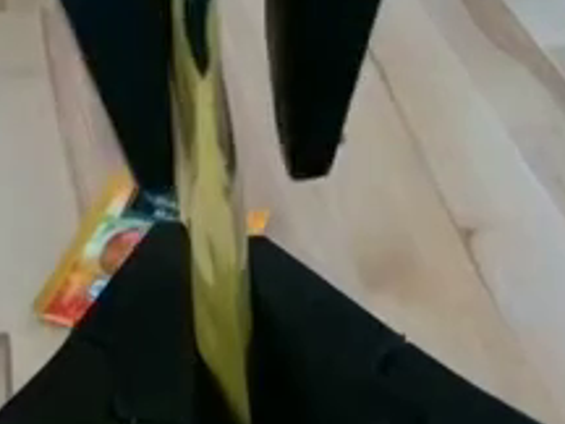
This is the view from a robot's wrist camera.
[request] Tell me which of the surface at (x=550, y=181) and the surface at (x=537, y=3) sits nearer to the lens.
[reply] surface at (x=550, y=181)
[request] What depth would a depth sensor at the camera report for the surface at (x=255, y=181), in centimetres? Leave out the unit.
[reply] 35.2
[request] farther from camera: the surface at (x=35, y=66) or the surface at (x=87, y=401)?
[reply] surface at (x=35, y=66)
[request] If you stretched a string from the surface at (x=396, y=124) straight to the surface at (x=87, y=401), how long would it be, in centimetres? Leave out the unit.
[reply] 33.0
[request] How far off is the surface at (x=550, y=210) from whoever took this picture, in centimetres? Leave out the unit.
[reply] 36.2
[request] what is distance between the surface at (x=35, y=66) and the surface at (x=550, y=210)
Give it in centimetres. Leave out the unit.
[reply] 23.1
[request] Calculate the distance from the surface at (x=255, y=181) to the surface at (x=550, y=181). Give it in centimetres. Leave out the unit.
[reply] 12.2
